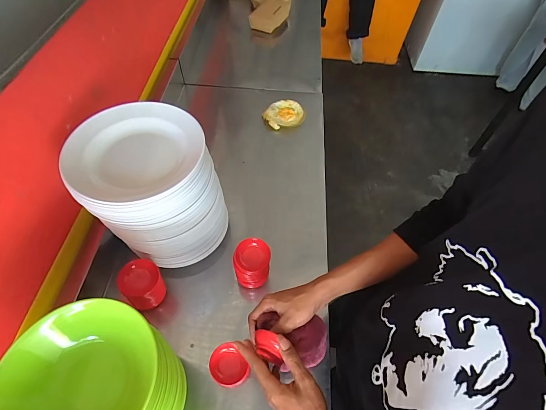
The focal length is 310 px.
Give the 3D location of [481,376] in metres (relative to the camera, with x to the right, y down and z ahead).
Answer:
(0.149, 0.123, 0.225)

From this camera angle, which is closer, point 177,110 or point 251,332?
point 251,332

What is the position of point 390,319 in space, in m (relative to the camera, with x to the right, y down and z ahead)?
(0.136, 0.133, 0.365)

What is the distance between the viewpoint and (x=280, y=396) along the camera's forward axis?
0.419m

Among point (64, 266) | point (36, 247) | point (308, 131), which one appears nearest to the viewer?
point (64, 266)

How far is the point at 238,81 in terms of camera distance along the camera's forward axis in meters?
1.697

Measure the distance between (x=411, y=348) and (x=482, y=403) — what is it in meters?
0.110

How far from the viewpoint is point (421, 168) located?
2128 millimetres

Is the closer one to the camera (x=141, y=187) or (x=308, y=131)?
(x=141, y=187)

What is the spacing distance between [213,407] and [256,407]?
8.4 cm

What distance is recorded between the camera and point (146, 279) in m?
0.583

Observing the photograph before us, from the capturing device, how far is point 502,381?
0.679 ft

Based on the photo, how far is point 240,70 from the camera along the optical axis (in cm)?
167.5

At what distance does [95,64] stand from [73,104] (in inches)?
5.40

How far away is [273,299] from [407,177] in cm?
183.0

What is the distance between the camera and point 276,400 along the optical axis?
42.0 centimetres

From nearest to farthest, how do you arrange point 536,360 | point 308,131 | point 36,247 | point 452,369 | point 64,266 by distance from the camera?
1. point 536,360
2. point 452,369
3. point 64,266
4. point 36,247
5. point 308,131

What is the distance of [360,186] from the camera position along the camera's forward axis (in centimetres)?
206.8

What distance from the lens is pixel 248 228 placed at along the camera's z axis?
0.965m

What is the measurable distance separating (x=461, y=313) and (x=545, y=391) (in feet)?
0.281

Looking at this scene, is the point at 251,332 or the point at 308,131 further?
the point at 308,131

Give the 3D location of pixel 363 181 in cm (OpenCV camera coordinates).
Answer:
(61.0, -16.1, 212.4)

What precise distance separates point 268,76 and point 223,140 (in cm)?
102.2
